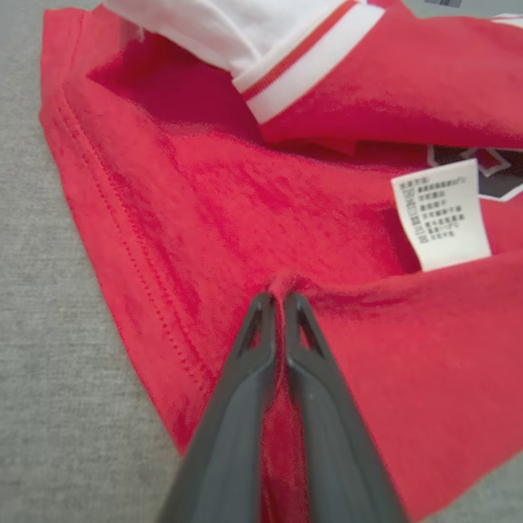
How much is the width of the care label?
Answer: 2.6 cm
Between the garment at (x=231, y=205) and the care label at (x=437, y=202), what's the distance?
Answer: Straight line: 7.0 cm.
